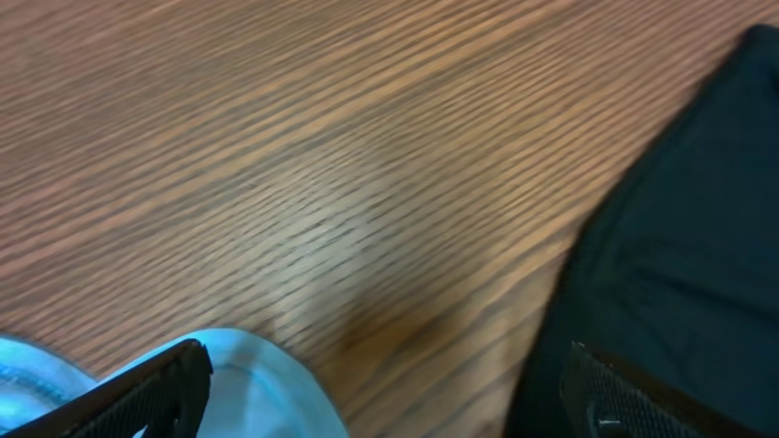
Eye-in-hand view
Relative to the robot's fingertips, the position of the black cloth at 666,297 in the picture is higher.
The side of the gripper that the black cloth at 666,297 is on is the right.
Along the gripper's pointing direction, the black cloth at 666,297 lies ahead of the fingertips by 6 cm.
